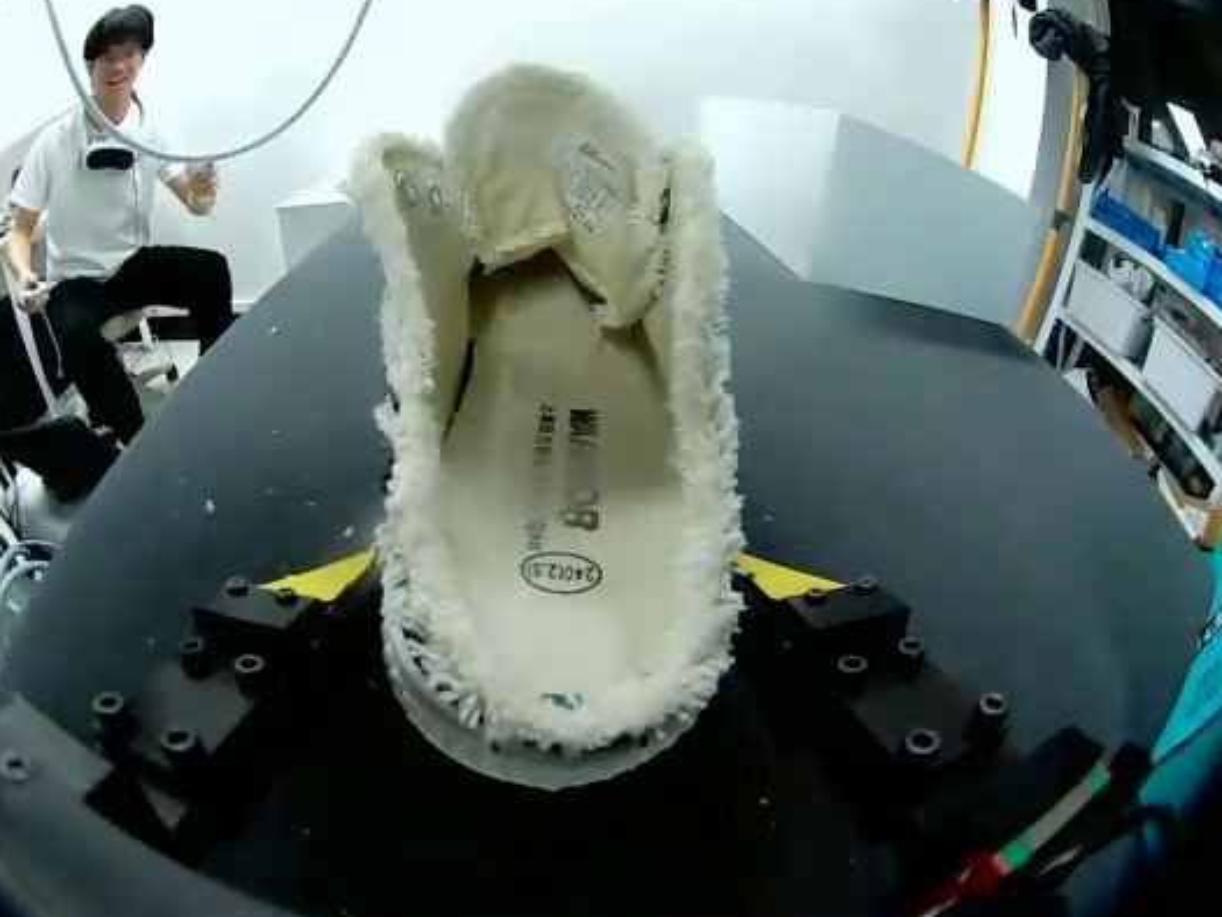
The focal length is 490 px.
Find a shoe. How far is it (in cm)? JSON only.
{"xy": [559, 538], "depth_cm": 11.0}
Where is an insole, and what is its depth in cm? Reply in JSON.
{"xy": [564, 485], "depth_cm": 12.6}
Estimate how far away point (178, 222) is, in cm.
143.7
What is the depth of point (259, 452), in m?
0.154
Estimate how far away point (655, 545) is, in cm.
10.7
